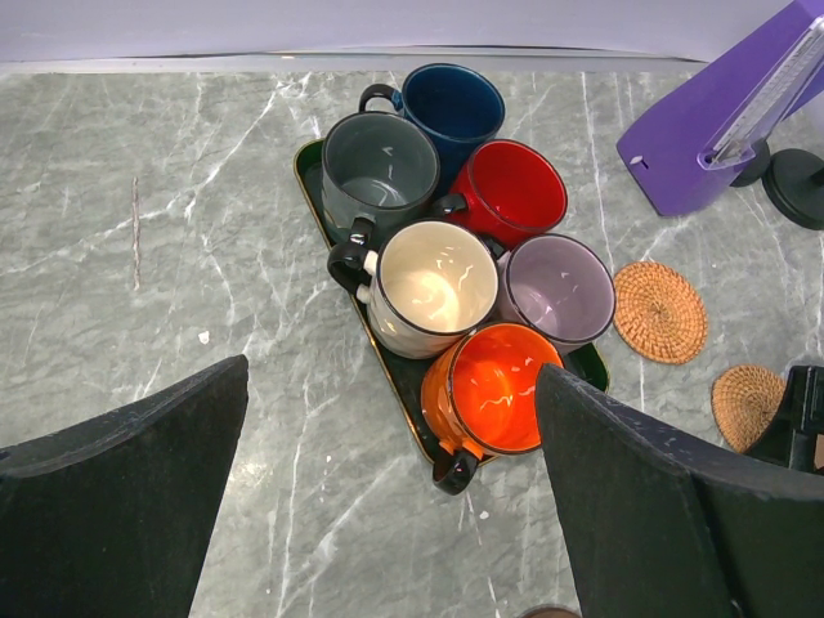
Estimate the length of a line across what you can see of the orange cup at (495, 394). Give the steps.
Real size ≈ 10.7 cm
Edges: (433, 431), (560, 357)
Size in pixels = √((560 − 433)² + (431 − 357)²) = 147 px
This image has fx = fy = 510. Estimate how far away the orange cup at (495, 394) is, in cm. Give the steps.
Distance from the camera = focal length × real size / size in pixels = 510 × 10.7 / 147 = 37.1 cm
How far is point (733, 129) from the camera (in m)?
0.469
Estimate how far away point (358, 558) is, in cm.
35.9
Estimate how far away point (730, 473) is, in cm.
6.9
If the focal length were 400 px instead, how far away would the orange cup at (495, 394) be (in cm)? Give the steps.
Distance from the camera = focal length × real size / size in pixels = 400 × 10.7 / 147 = 29.1 cm
